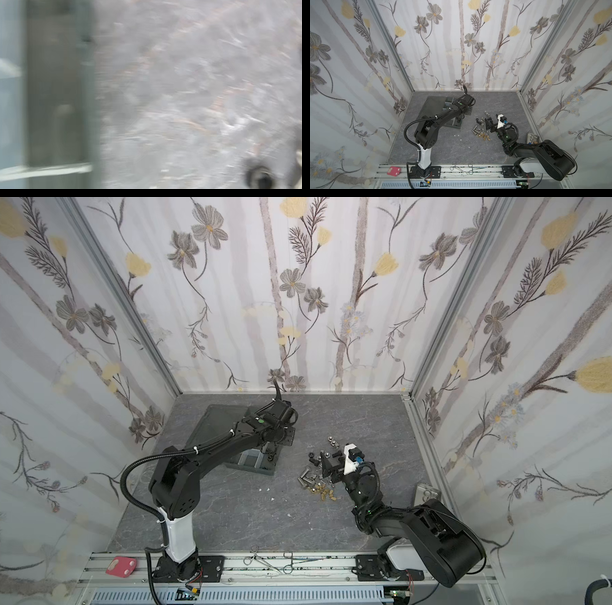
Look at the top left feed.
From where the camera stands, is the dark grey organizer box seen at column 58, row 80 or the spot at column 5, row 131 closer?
The spot at column 5, row 131
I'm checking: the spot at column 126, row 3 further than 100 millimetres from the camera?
Yep
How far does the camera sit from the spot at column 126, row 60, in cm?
Around 21.9 centimetres
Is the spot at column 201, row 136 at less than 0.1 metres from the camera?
Nope
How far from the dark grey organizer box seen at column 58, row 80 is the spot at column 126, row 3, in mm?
Around 86 millimetres
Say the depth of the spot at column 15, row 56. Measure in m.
Around 0.201 metres
